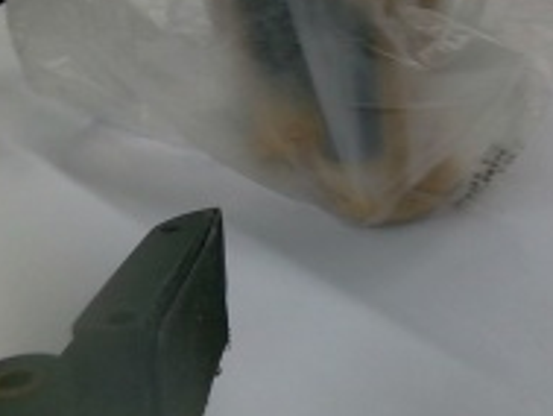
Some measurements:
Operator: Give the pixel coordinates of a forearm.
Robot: not in view
